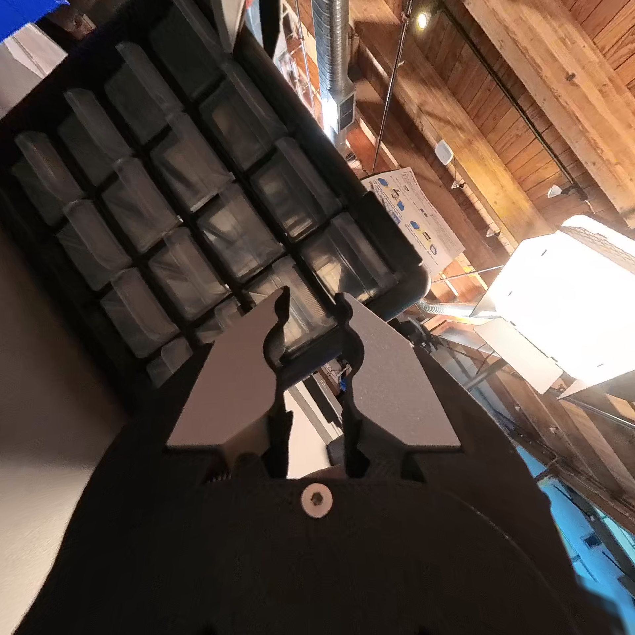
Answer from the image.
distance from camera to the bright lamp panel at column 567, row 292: 44 cm
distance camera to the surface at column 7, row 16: 32 cm
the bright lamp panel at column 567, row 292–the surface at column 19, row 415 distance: 64 cm
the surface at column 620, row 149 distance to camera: 184 cm
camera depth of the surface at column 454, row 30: 262 cm
